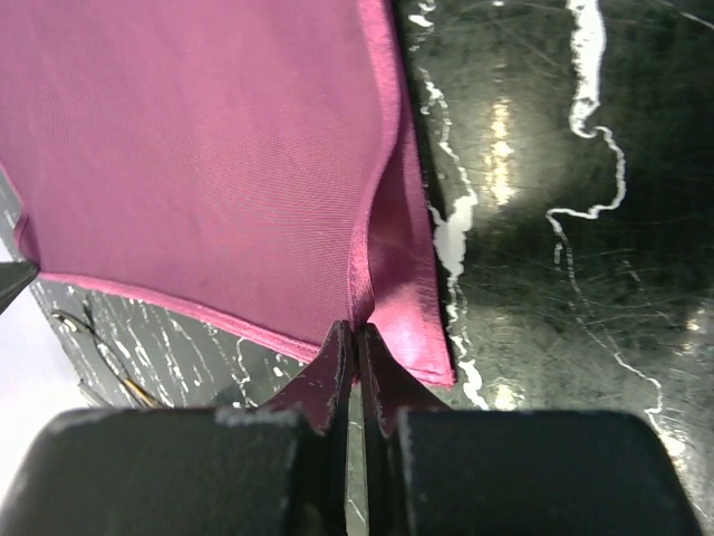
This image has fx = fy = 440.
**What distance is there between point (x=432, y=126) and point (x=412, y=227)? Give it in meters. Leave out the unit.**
0.032

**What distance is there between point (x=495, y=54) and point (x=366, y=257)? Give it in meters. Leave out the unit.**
0.072

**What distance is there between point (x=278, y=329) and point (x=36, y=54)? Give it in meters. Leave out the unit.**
0.226

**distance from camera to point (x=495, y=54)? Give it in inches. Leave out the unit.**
4.1

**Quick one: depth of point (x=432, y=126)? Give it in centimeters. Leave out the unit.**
12.3

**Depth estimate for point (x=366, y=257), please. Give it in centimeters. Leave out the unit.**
14.9

